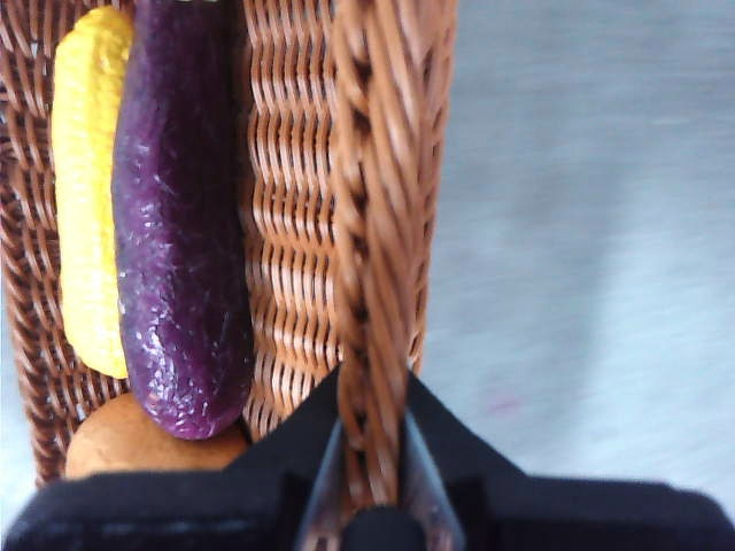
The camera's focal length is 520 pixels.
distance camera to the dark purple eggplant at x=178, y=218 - 14.4 cm
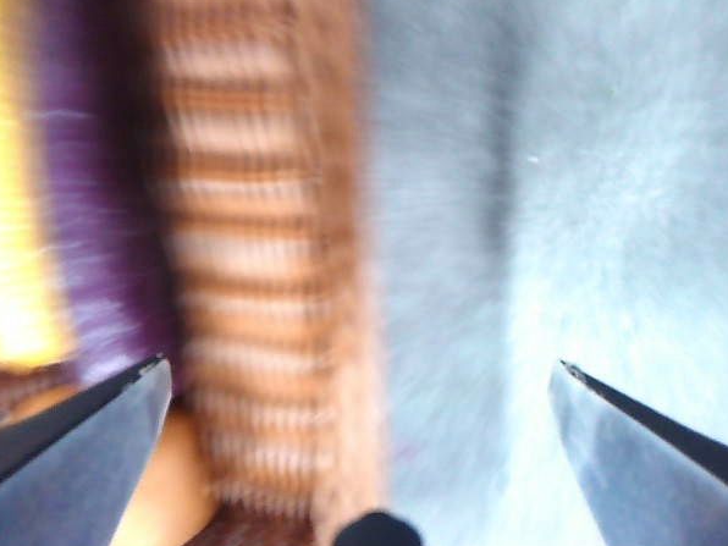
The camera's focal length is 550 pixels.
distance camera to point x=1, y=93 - 15.8 cm
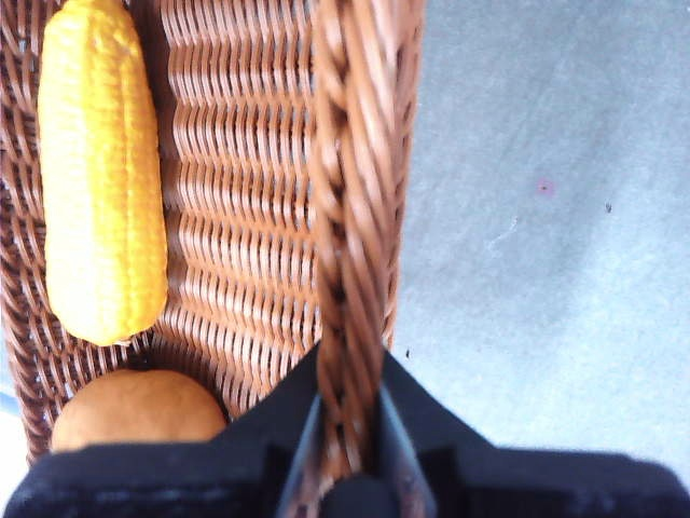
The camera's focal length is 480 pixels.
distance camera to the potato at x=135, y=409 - 19.6 cm
